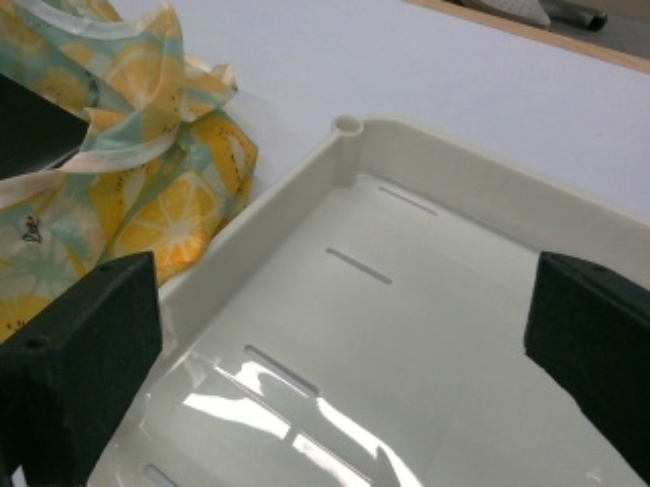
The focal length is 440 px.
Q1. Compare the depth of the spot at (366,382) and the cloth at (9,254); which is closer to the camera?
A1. The cloth at (9,254).

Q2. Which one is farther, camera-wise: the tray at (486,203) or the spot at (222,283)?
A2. The tray at (486,203).

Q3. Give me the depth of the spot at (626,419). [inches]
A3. 3.0 inches.

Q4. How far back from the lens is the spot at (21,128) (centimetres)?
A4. 17.1 centimetres.

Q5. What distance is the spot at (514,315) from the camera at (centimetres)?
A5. 19.8 centimetres.

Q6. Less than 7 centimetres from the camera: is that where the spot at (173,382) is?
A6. Nope.

